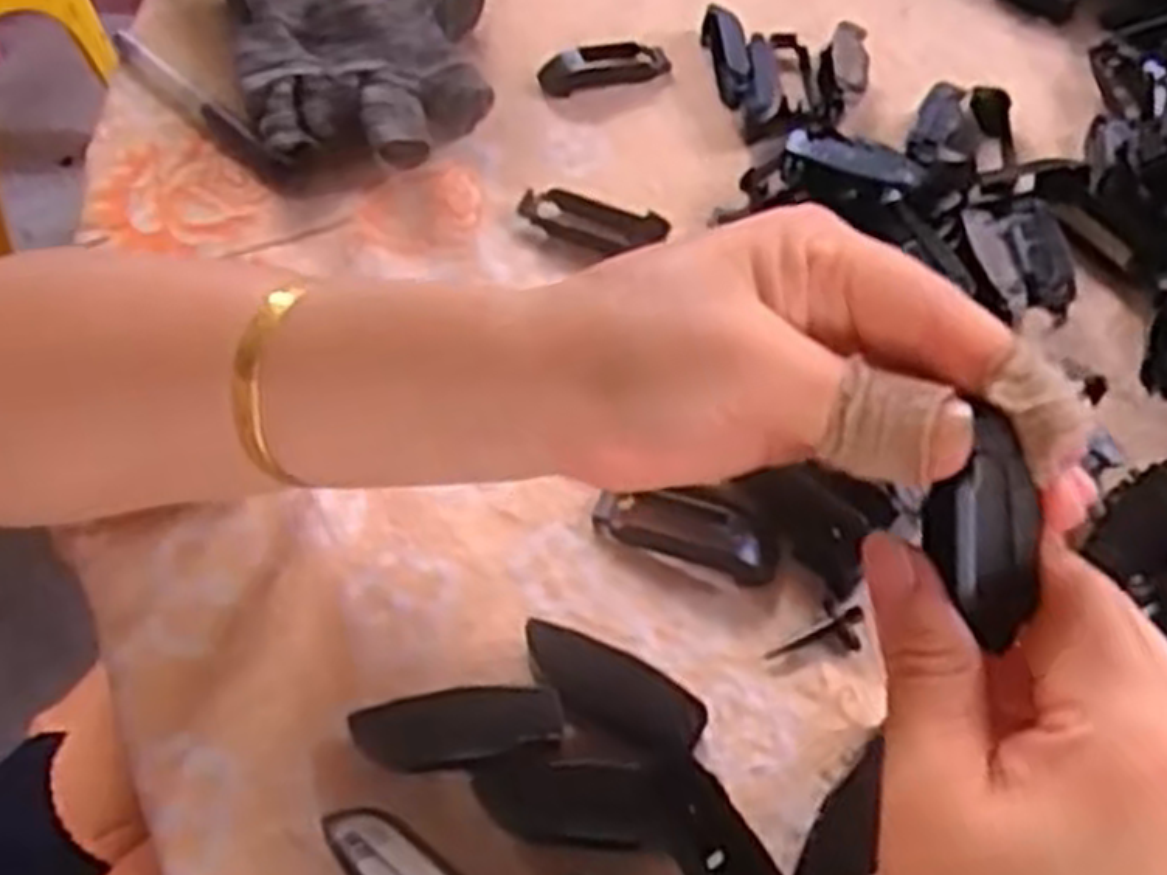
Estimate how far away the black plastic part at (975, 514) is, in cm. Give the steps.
Opposite edges: (983, 403), (983, 651)
True size ~ 5.3 cm
Apparent size = 651 - 403 = 248 px
Focal length ~ 1220 px
Distance from the camera = focal length * true size / apparent size = 1220 * 5.3 / 248 = 26.1 cm
